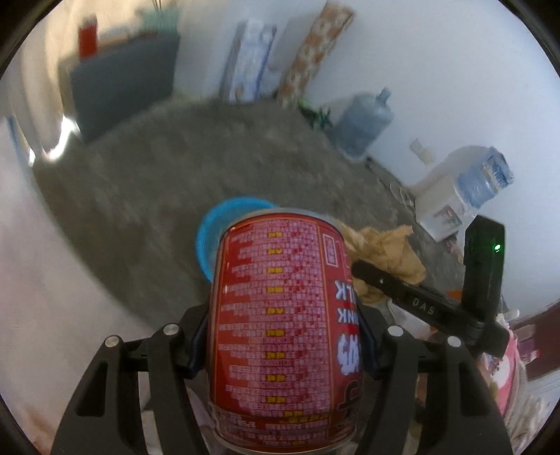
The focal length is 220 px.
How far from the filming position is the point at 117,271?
47.4 centimetres

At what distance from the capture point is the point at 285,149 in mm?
977

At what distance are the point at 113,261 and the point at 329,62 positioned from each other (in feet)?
4.748

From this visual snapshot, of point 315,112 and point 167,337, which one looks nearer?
point 167,337

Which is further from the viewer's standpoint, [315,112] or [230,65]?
[315,112]

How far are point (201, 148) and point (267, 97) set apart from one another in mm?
698

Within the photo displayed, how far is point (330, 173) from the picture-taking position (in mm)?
1025

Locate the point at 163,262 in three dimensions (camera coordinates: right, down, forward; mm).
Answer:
(-328, 75, 546)

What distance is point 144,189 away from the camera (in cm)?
61.3

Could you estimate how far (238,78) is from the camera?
886mm

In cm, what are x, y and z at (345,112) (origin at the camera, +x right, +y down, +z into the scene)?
(37.9, -71.0, 105.3)

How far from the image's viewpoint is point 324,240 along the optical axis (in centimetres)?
9.5

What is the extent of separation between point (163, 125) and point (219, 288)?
97.9 cm

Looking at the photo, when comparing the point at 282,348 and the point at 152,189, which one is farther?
the point at 152,189

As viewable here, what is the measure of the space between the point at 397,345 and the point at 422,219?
138.5 cm

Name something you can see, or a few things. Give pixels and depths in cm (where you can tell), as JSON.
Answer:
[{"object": "red drink can", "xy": [277, 315], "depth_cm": 7.2}, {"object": "napkin", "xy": [385, 252]}]

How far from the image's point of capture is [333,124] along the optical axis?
121.2cm

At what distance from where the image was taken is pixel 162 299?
1.645 feet
